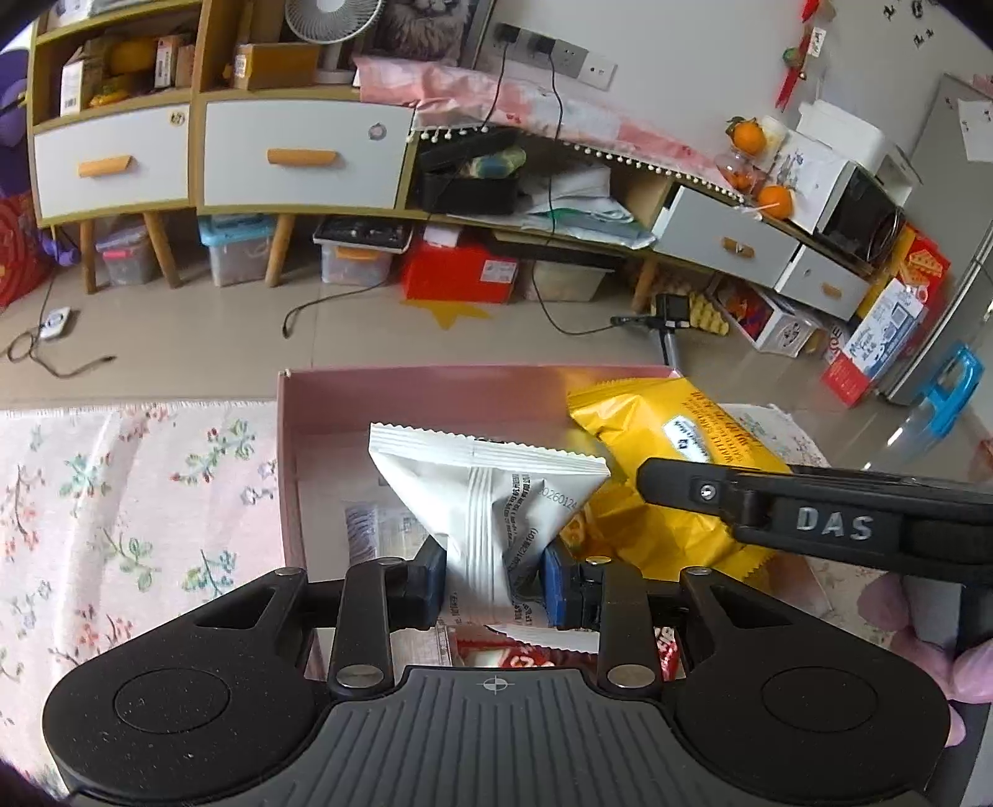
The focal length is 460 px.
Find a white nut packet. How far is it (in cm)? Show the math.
Pixel: (494, 503)
Opposite edges: (463, 622), (491, 442)
Apparent span = sqrt((491 - 463)^2 + (622 - 442)^2) = 182 px
Actual span: about 5.3 cm
Distance from the camera = focal length * actual span / apparent span = 460 * 5.3 / 182 = 13.4 cm
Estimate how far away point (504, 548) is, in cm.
12.3
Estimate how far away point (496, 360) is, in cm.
86.7
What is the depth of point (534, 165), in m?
0.821
